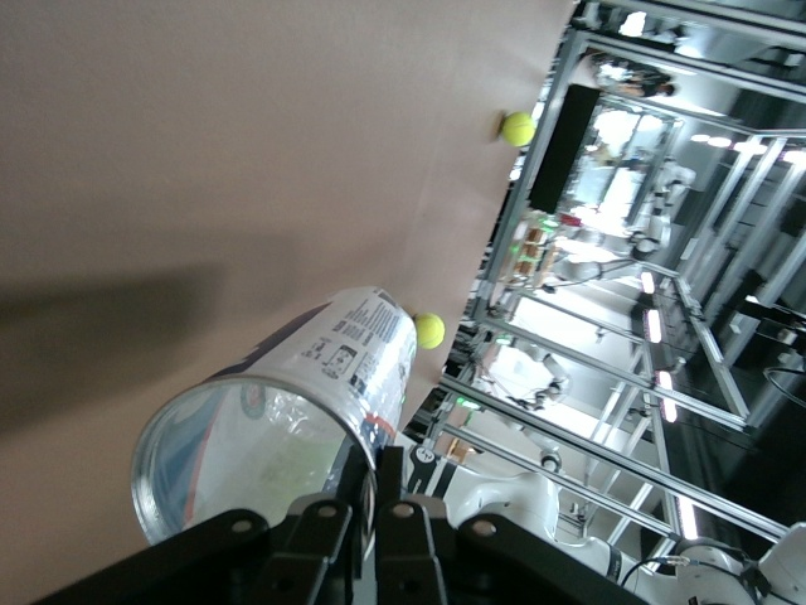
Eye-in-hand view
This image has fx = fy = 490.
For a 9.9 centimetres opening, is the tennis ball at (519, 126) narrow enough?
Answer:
yep
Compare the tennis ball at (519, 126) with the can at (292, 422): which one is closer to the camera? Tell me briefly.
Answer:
The can is closest.
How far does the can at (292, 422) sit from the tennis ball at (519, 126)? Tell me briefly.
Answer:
About 94.6 centimetres.
